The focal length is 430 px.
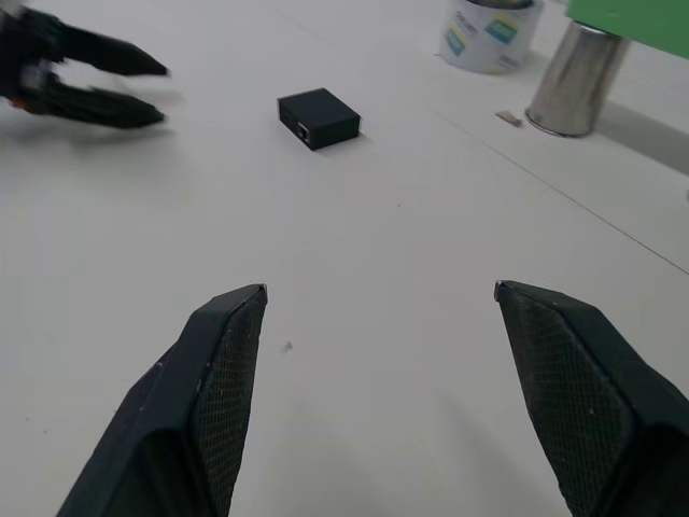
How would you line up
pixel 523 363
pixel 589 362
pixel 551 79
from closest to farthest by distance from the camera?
pixel 589 362, pixel 523 363, pixel 551 79

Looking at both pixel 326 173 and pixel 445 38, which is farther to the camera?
pixel 445 38

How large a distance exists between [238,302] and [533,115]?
35.9 centimetres

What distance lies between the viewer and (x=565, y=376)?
7.2cm

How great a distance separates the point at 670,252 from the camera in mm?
260

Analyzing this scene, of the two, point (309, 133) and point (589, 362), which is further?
point (309, 133)

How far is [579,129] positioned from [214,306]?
1.229 ft

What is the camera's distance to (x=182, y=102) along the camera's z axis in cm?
34.3

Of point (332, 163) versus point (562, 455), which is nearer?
point (562, 455)

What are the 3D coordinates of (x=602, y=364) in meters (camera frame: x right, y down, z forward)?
(0.040, 0.016, 0.064)

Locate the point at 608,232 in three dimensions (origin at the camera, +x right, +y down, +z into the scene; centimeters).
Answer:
(17.4, -1.7, 27.2)

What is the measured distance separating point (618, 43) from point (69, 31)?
39.7 cm

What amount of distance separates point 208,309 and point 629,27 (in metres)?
0.349

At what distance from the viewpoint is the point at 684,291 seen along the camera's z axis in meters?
0.237

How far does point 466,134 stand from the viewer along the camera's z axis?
0.349 metres

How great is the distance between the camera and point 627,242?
26.5 centimetres

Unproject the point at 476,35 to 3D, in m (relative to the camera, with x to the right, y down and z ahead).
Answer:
(0.134, -0.217, 0.408)

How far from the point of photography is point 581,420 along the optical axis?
6.7cm

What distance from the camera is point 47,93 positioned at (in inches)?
10.43

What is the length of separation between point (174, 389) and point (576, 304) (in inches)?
2.80

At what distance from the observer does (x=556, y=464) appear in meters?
0.075

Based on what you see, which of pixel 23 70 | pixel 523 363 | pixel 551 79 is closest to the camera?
pixel 523 363
